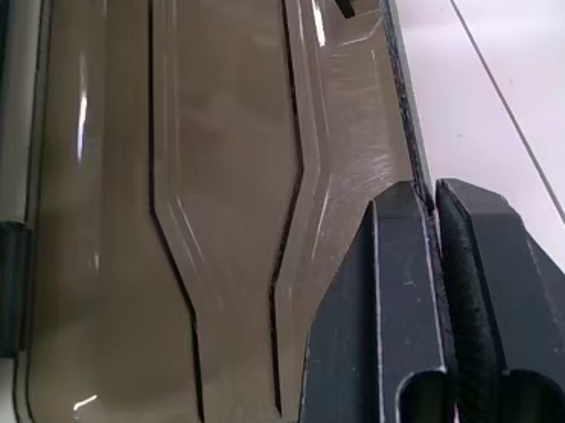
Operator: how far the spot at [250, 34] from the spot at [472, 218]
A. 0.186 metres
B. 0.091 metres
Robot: B.
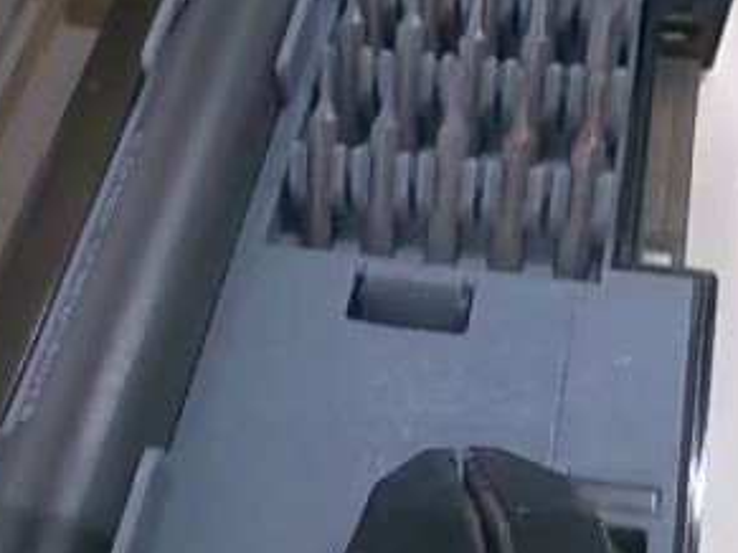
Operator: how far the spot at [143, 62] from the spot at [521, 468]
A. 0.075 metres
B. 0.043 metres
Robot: A.
